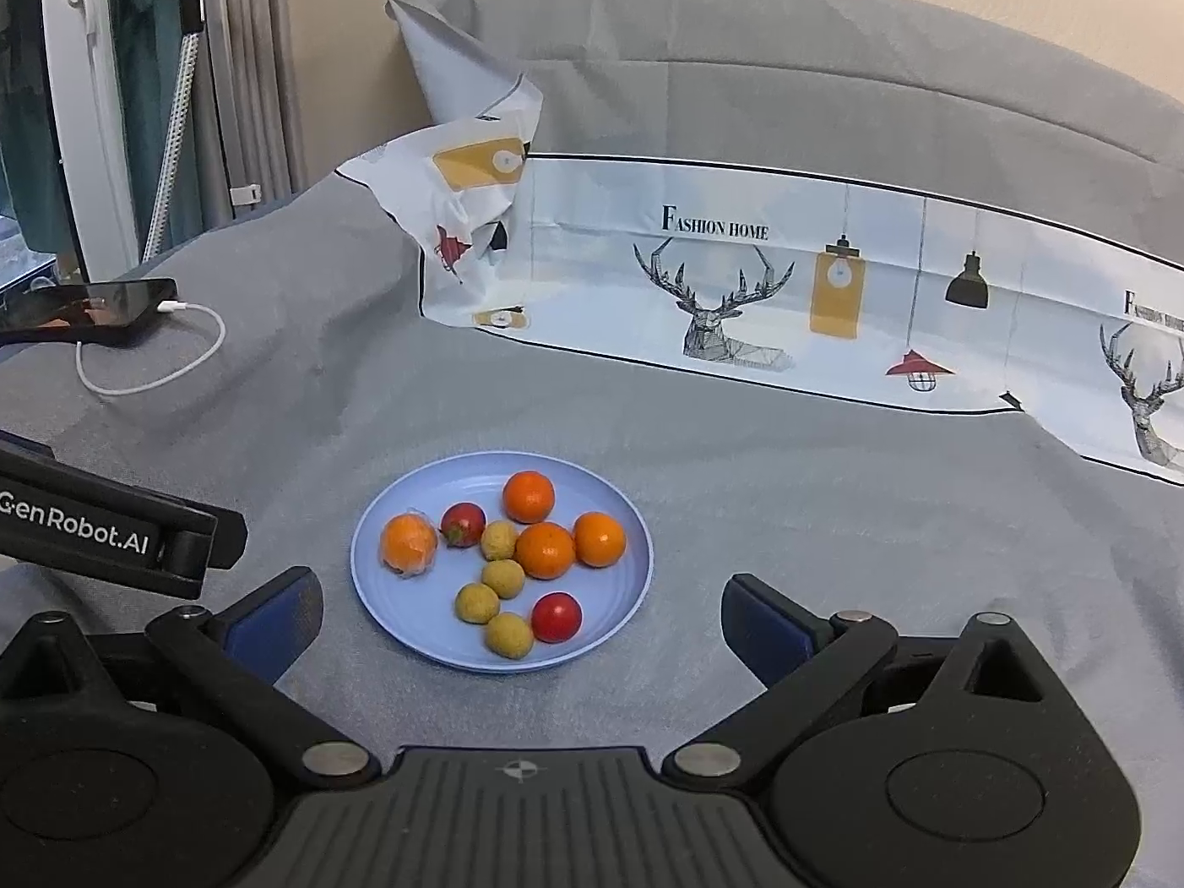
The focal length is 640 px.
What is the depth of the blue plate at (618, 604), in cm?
41.3
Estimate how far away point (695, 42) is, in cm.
61.8
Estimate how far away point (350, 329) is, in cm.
55.3
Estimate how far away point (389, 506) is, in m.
0.447
